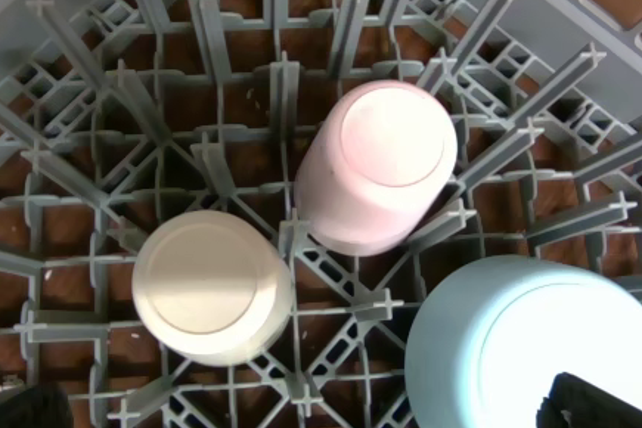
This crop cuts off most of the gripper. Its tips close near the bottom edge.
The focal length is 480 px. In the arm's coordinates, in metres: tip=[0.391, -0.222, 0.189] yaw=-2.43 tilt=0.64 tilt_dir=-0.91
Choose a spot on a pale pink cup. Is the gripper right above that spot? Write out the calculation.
Pale pink cup: pixel (377, 167)
Where the gripper would land: (287, 373)
Offset right in the image ~ 0.035 m
Offset up in the image ~ 0.088 m
Image right, in the arm's axes = (cos(yaw), sin(yaw)) = (cos(-2.43), sin(-2.43)) = (-0.757, -0.653)
Image up, in the arm's axes = (-sin(yaw), cos(yaw)) = (0.653, -0.757)
Move = offset right * image right + offset up * image up = 0.035 * (-0.757, -0.653) + 0.088 * (0.653, -0.757) = (0.031, -0.089) m
New position = tip + move = (0.391, -0.222) + (0.031, -0.089) = (0.422, -0.311) m
Distance to move = sqrt(0.031**2 + (-0.089)**2) = 0.094 m
Lined up (within 0.02 m)? 0.094 >= 0.02, so no
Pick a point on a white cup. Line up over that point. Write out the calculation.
White cup: pixel (211, 285)
Where the gripper would land: (287, 373)
Offset right in the image ~ -0.031 m
Offset up in the image ~ 0.037 m
Image right, in the arm's axes = (cos(yaw), sin(yaw)) = (cos(-2.43), sin(-2.43)) = (-0.757, -0.653)
Image up, in the arm's axes = (-sin(yaw), cos(yaw)) = (0.653, -0.757)
Move = offset right * image right + offset up * image up = -0.031 * (-0.757, -0.653) + 0.037 * (0.653, -0.757) = (0.048, -0.008) m
New position = tip + move = (0.391, -0.222) + (0.048, -0.008) = (0.439, -0.230) m
Distance to move = sqrt(0.048**2 + (-0.008)**2) = 0.049 m
Lined up to begin with (within 0.02 m)? 0.049 >= 0.02, so no
